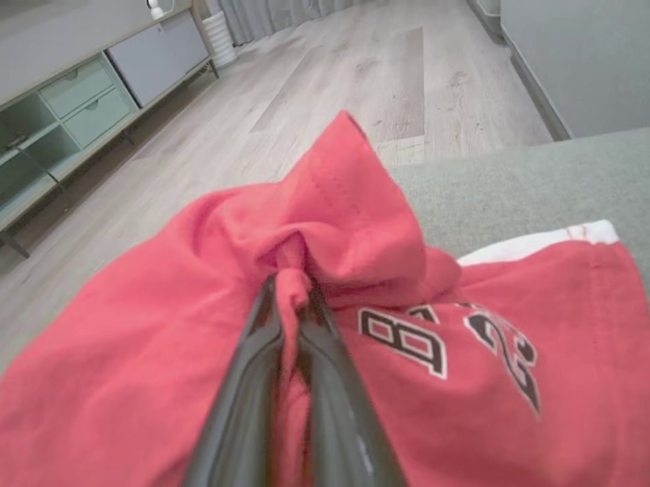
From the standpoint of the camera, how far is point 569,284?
0.459ft

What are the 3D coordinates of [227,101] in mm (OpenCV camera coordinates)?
(-573, -843, 1940)

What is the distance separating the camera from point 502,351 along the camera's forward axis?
0.098m

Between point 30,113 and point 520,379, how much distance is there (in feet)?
6.104

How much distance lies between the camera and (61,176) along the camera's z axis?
4.387 feet

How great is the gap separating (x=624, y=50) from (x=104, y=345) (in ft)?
2.201

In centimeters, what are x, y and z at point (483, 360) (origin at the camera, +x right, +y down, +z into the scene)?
(4.3, 3.2, 9.3)

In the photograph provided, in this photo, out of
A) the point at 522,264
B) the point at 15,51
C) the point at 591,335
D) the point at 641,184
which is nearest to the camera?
the point at 591,335

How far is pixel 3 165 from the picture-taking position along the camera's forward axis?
1208 millimetres

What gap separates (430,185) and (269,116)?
1451 millimetres

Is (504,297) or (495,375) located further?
(504,297)

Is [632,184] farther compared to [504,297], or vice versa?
[632,184]

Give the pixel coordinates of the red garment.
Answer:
[139, 379]

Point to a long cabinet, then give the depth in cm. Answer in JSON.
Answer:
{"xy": [85, 88], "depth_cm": 146.3}

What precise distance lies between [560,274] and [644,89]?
0.450 m

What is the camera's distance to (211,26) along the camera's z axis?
250.3 cm

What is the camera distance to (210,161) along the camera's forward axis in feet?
4.464

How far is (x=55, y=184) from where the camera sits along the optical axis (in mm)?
1313

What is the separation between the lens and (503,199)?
7.99 inches
